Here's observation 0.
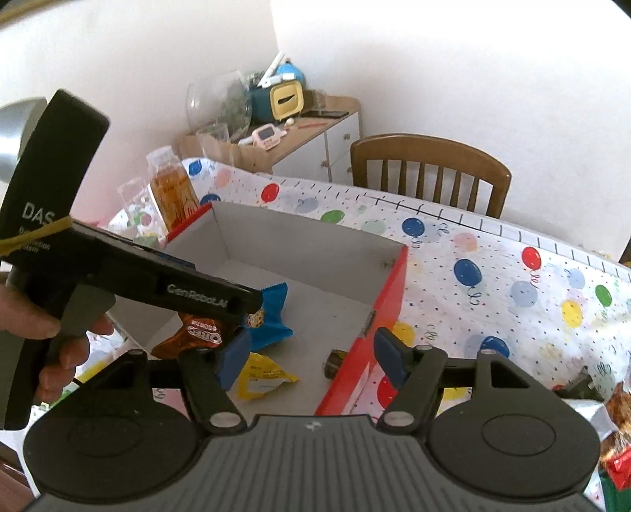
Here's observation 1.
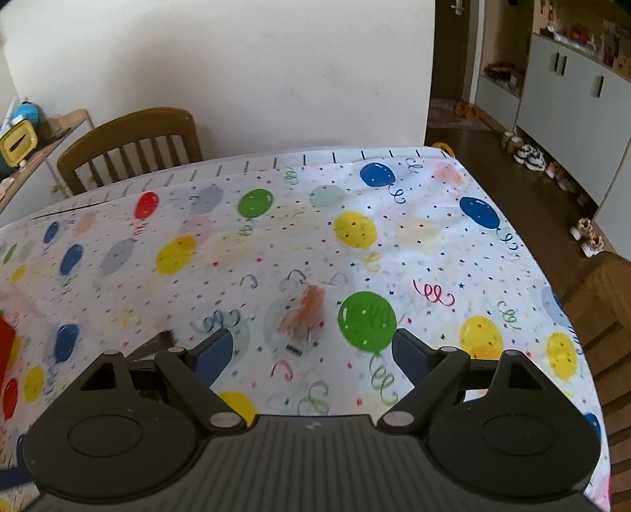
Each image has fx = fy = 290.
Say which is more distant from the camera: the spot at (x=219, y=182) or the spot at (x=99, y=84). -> the spot at (x=99, y=84)
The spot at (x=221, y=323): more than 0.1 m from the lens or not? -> yes
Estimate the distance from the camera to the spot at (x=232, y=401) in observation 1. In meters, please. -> roughly 0.180 m
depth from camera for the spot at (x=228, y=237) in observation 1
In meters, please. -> roughly 0.281 m
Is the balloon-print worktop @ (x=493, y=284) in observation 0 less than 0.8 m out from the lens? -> yes
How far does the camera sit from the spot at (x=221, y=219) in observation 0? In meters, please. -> roughly 0.403 m
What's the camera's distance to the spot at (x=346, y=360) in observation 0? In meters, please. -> roughly 0.196 m
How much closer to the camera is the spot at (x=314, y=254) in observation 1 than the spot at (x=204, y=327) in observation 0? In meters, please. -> 0.040 m
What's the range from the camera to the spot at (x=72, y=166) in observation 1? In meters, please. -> roughly 0.566 m
